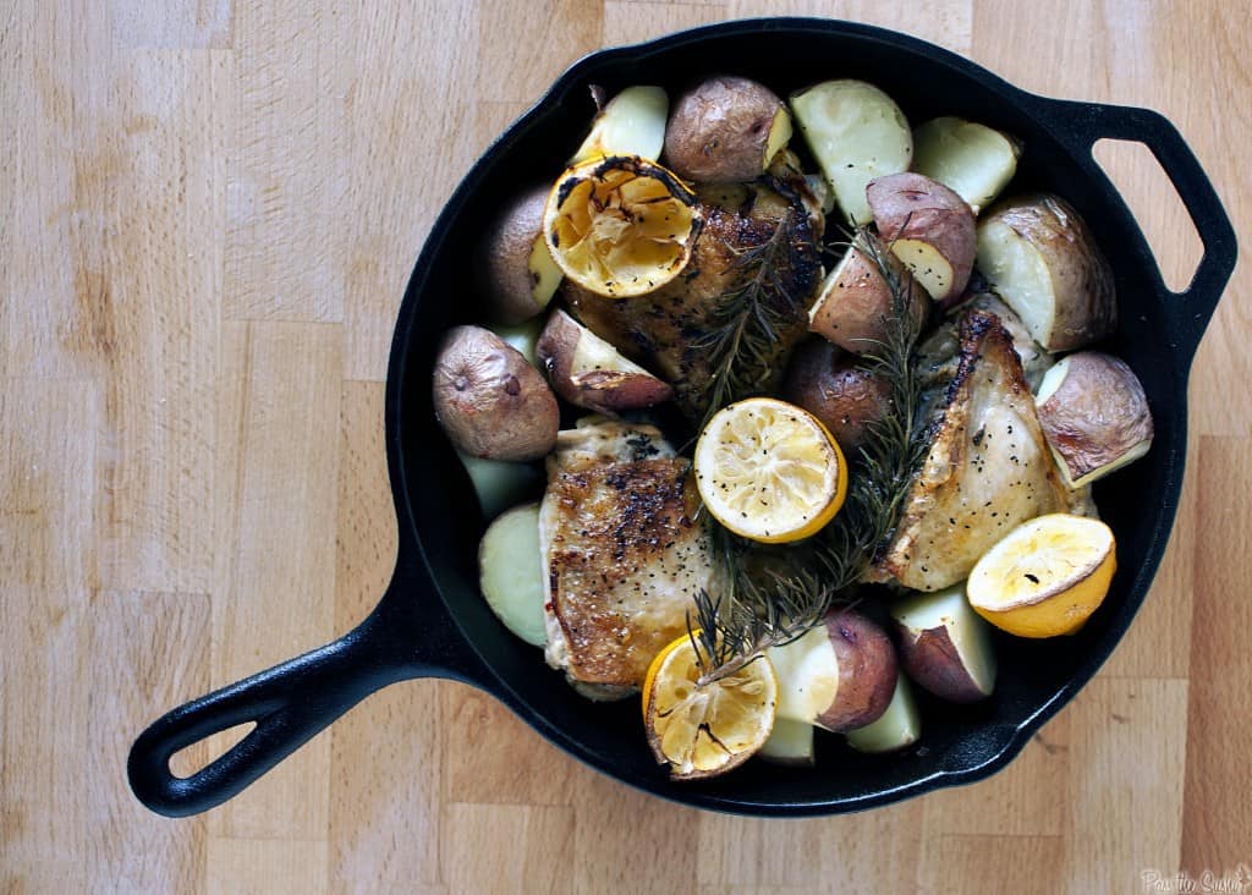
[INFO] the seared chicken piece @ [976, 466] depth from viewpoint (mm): 611
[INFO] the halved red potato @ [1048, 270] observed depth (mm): 608
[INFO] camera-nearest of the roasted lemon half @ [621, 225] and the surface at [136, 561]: roasted lemon half @ [621, 225]
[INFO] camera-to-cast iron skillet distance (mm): 635
